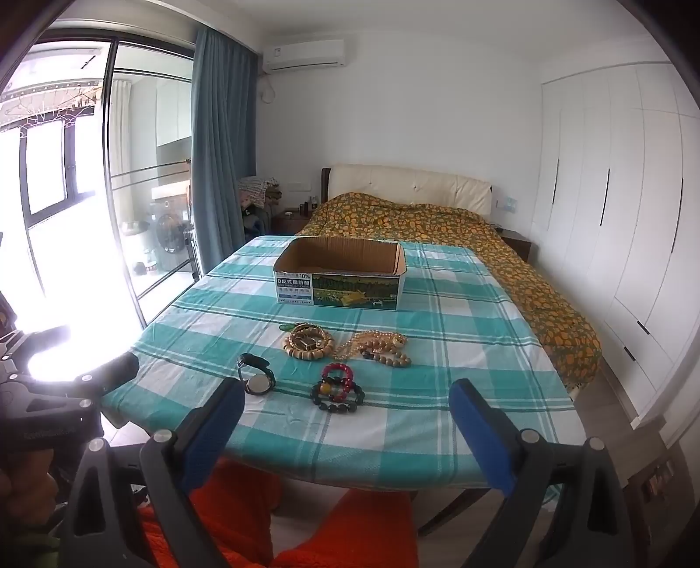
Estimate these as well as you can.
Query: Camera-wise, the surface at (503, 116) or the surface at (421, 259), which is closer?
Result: Pretty sure it's the surface at (421, 259).
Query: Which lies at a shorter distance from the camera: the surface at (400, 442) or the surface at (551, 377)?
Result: The nearer one is the surface at (400, 442).
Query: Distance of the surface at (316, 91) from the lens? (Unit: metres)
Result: Approximately 2.14 metres.
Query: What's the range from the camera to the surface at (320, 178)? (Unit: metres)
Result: It's 2.60 metres away.
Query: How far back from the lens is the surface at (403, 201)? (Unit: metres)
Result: The depth is 2.41 metres.
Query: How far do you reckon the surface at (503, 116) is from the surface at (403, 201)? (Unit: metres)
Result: My estimate is 1.55 metres.
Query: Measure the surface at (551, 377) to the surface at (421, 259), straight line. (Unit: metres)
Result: Best guess: 0.57 metres.
